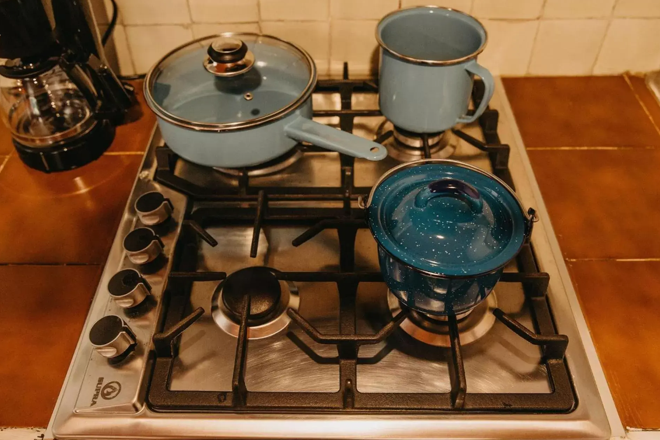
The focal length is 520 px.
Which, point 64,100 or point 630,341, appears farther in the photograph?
point 64,100

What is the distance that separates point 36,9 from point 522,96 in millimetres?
764

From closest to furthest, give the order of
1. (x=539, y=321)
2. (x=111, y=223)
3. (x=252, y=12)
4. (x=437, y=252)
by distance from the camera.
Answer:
(x=437, y=252)
(x=539, y=321)
(x=111, y=223)
(x=252, y=12)

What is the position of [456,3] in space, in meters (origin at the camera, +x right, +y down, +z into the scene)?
(0.21, -0.36, 0.88)

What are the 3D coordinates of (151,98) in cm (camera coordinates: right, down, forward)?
(-23, -16, 67)

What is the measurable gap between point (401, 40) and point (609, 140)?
37cm

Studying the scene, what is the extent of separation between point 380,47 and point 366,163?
171mm

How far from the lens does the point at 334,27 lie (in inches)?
35.4

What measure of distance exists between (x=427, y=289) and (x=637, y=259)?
1.15ft

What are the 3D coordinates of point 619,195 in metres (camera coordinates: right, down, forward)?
(0.42, -0.04, 0.77)

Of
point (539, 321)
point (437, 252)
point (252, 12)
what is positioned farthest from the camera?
point (252, 12)

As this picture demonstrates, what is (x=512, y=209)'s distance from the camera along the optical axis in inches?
21.5

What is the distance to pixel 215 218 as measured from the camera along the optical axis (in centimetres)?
70

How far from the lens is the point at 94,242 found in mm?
710

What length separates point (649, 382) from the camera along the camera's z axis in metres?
0.57

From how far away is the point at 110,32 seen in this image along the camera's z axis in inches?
35.5

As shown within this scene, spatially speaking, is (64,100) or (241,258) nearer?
(241,258)

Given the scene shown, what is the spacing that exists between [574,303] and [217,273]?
1.38 feet

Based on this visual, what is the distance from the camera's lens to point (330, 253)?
2.24 feet

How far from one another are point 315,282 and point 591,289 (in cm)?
34

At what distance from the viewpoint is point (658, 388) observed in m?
0.56

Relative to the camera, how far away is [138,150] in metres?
0.84

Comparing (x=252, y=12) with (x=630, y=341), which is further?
(x=252, y=12)
